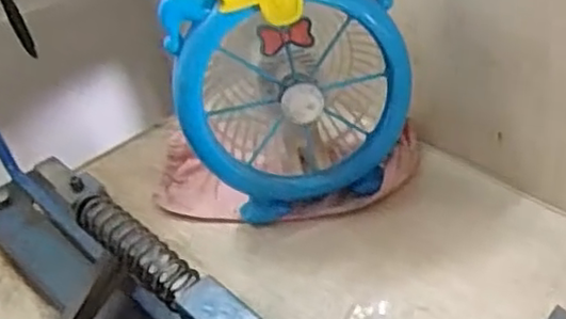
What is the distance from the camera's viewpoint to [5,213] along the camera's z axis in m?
0.776

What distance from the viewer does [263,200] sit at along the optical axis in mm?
734

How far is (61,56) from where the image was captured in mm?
1186

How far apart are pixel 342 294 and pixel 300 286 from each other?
43 mm

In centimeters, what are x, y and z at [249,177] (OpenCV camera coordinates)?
(-3.1, 1.9, 72.3)

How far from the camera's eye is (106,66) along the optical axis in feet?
4.112

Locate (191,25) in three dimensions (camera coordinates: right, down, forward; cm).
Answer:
(-7.9, -12.0, 65.6)

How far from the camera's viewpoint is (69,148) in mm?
1247

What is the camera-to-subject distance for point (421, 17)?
2.355 feet

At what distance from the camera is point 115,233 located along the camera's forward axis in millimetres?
530

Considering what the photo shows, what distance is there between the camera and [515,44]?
629 millimetres

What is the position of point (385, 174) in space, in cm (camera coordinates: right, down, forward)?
(11.1, 1.6, 73.4)

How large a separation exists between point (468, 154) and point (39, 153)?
75.0cm

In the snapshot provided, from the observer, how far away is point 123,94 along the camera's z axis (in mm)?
1299
